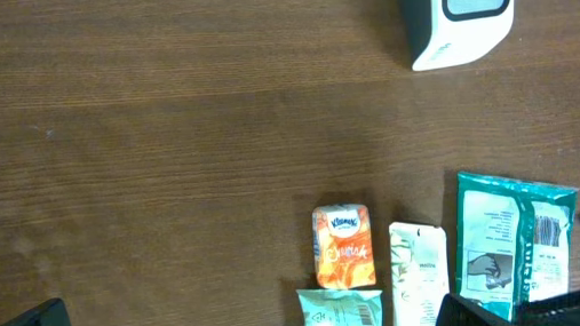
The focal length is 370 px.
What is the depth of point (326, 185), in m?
0.384
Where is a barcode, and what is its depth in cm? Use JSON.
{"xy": [546, 224], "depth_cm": 39.3}
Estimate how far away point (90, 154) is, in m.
0.356
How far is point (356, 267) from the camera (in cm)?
34.9
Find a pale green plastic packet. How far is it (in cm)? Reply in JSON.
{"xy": [342, 312], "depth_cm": 34.4}
